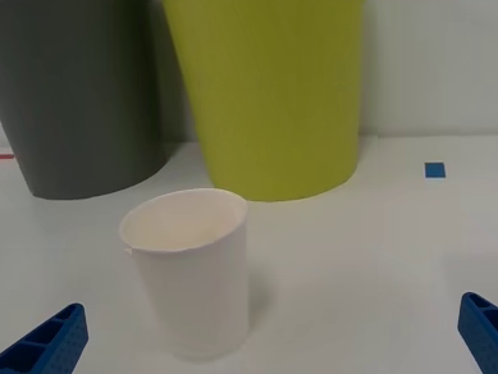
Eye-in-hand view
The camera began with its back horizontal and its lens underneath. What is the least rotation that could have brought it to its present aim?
Approximately 66°
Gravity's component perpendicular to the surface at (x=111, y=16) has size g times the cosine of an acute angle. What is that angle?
Approximately 80°
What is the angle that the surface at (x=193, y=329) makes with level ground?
Approximately 83°
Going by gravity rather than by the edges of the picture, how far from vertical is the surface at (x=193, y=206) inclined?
Approximately 18°
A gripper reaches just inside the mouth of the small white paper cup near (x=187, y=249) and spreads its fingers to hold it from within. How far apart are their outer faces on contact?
Approximately 0.06 m
